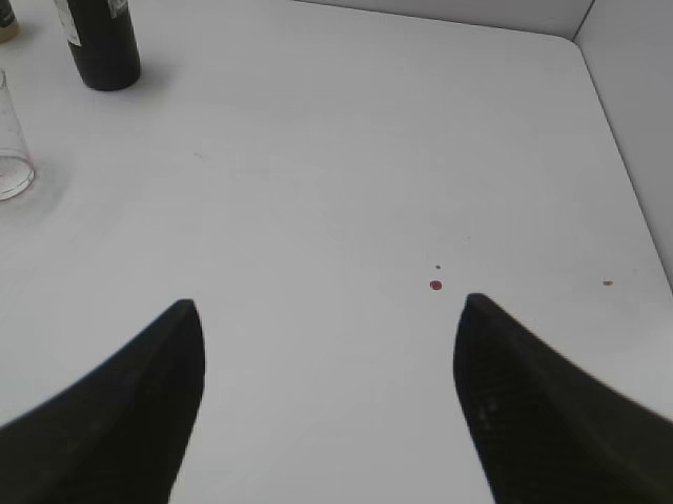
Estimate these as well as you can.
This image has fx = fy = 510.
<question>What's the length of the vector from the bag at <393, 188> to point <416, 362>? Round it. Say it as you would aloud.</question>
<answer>Bag not visible</answer>
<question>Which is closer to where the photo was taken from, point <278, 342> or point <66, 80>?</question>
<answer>Point <278, 342></answer>
